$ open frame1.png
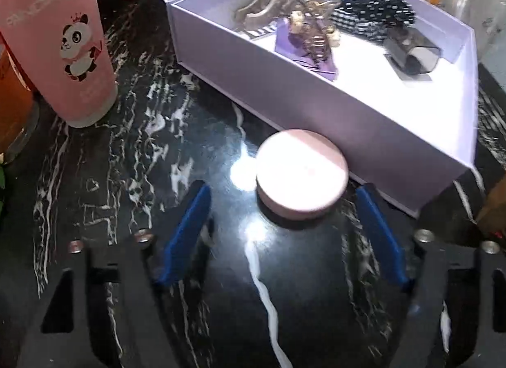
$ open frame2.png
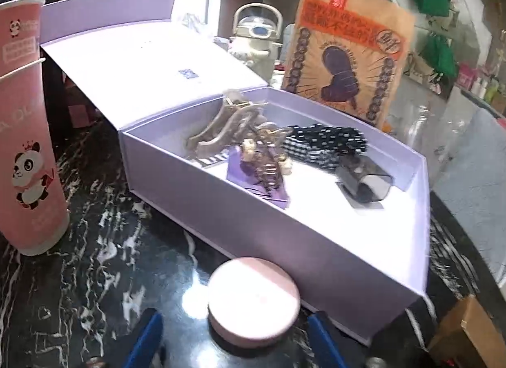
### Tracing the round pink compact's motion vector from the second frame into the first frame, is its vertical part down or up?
Up

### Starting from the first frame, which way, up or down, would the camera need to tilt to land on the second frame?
Up

